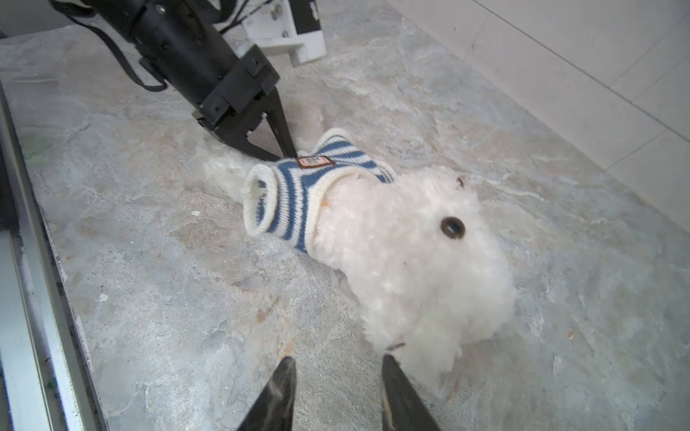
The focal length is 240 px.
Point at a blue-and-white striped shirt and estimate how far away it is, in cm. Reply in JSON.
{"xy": [294, 190], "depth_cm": 18.3}
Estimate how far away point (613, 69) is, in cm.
37.8
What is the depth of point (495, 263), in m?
0.149
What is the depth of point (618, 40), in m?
0.364
